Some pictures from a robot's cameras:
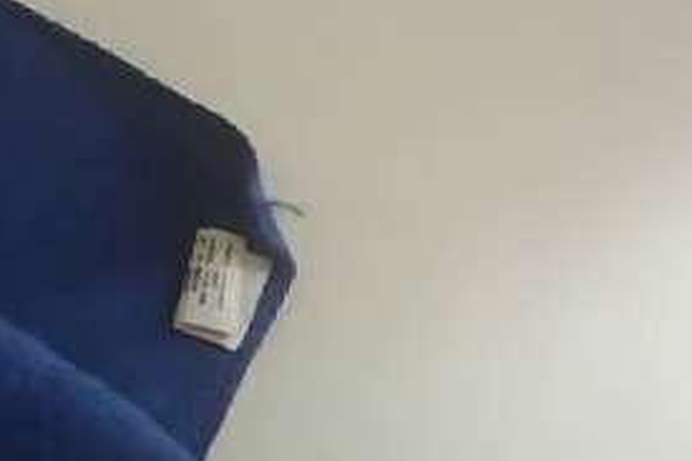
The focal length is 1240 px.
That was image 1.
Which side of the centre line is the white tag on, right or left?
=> Left
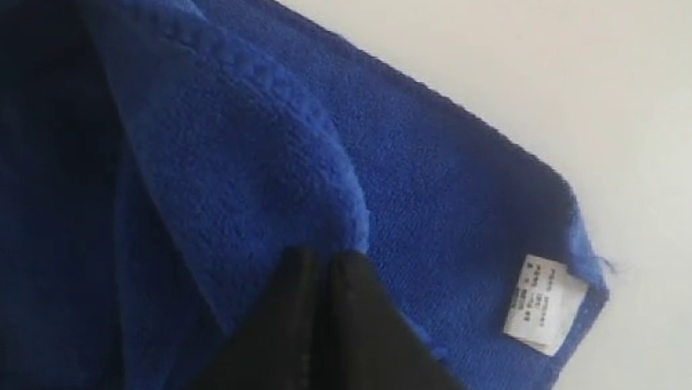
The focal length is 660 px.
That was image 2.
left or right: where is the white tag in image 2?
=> Right
